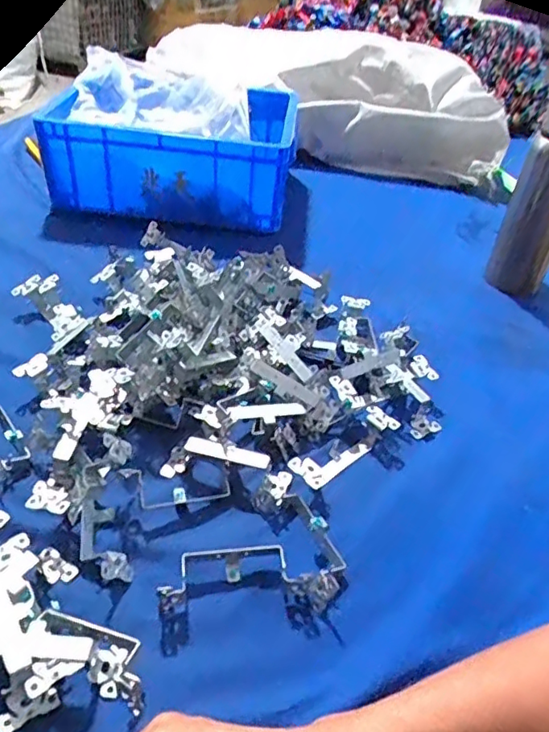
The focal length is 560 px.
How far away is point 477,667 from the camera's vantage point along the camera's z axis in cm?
32.1

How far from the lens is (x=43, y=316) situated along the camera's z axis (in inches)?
23.61

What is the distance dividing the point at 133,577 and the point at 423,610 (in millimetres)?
211

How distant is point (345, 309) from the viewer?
627mm

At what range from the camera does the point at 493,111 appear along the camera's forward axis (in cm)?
87.9

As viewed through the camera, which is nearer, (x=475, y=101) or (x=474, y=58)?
(x=475, y=101)

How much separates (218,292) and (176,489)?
214mm

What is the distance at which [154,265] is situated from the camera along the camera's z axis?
0.628 metres

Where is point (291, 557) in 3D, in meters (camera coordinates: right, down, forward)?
(0.013, 0.146, 0.425)

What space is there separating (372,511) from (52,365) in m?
0.318

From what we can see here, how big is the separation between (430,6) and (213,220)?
93.7cm

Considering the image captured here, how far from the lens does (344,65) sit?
91.3 cm

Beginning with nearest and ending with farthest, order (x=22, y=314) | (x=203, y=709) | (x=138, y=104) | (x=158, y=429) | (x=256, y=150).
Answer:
1. (x=203, y=709)
2. (x=158, y=429)
3. (x=22, y=314)
4. (x=256, y=150)
5. (x=138, y=104)

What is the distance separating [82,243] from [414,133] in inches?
21.54

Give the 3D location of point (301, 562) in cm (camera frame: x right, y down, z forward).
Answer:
(2.0, 14.9, 42.2)

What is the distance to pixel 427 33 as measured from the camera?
1248 millimetres

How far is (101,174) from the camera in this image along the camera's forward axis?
29.21 inches

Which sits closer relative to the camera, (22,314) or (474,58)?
(22,314)

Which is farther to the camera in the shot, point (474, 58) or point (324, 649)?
point (474, 58)

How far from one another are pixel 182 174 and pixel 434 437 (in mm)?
472

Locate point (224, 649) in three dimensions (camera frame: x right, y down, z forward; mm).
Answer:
(-33, 189, 371)

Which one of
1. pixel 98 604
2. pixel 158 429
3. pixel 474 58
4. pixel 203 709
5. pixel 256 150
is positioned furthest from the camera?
pixel 474 58

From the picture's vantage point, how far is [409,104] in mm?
901
